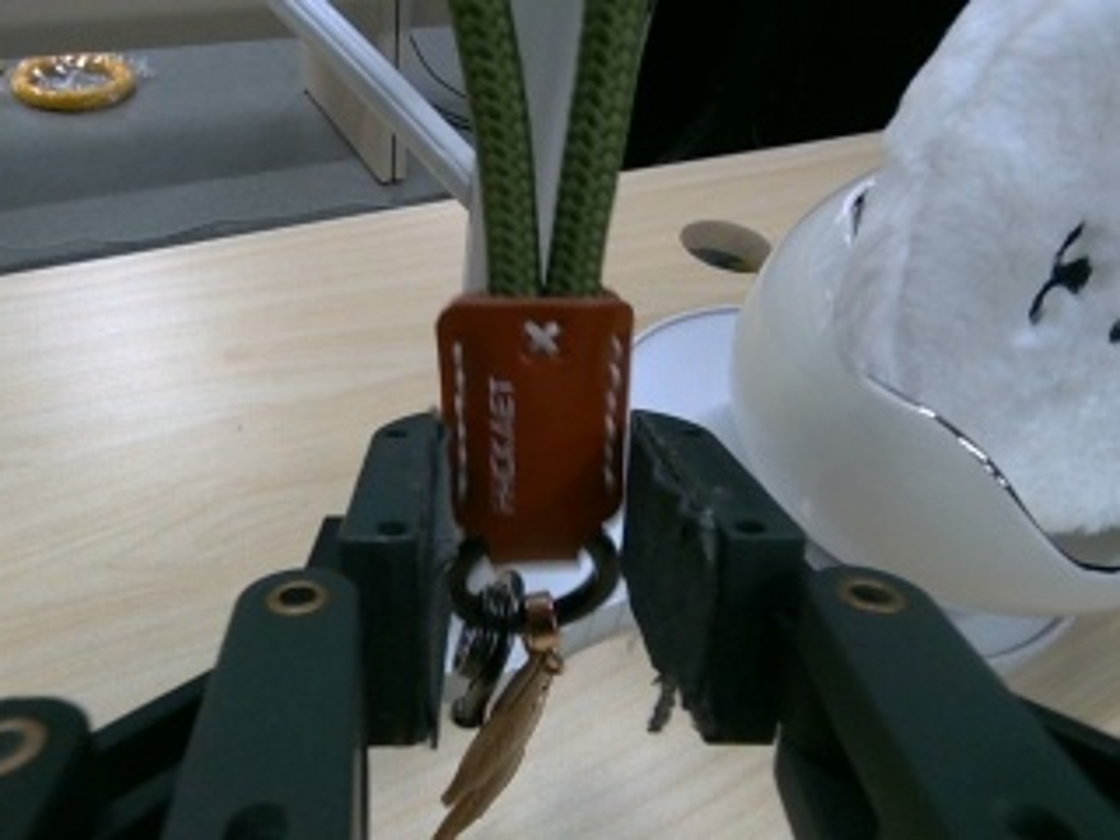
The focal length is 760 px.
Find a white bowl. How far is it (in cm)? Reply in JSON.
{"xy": [890, 488], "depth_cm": 18.1}
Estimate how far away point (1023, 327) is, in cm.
17.9
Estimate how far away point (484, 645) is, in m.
0.093
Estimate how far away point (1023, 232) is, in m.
0.166
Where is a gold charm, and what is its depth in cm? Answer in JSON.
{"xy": [498, 747], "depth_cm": 9.4}
